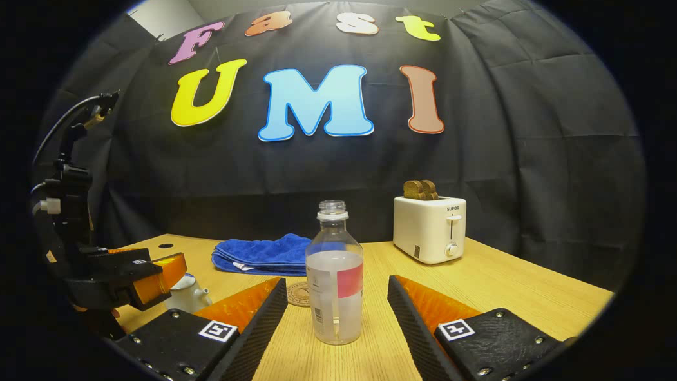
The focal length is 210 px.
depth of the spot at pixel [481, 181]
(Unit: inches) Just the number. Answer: 23.9
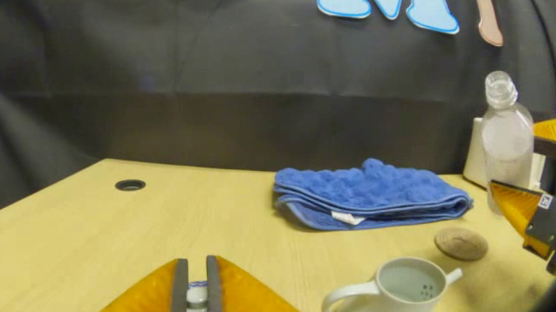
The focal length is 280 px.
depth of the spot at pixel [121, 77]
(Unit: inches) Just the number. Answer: 19.1
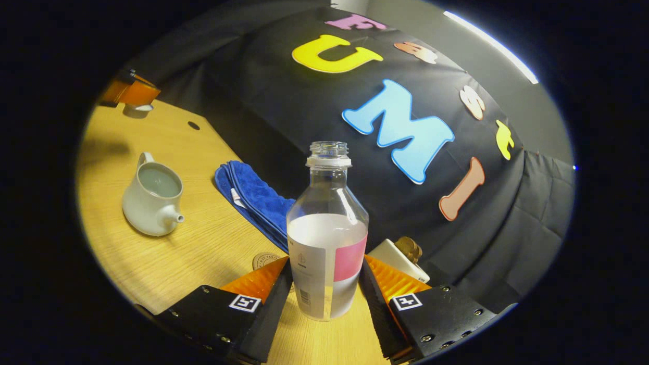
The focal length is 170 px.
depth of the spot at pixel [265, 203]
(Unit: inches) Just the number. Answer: 14.5
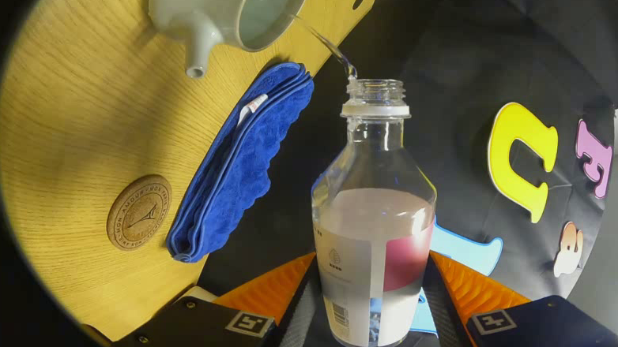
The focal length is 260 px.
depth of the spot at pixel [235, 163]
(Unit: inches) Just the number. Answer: 12.5
